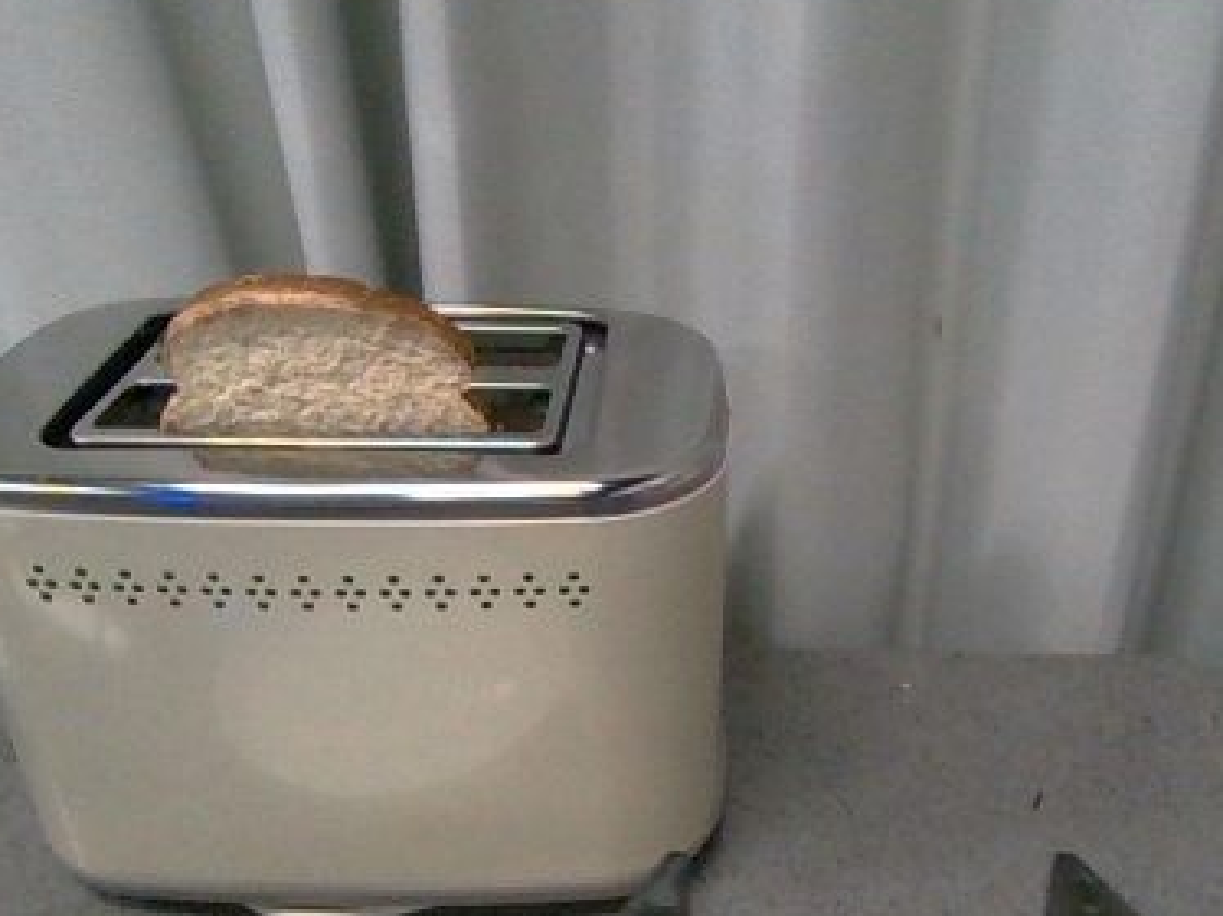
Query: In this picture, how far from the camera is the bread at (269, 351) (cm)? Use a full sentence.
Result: The bread at (269, 351) is at a depth of 39.5 cm.
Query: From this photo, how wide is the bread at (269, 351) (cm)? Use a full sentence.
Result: To fit around the bread at (269, 351), the fingers should spread 5.0 cm.
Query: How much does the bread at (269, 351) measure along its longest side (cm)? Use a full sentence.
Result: In the real world, the longest dimension of the bread at (269, 351) is about 9.8 cm.
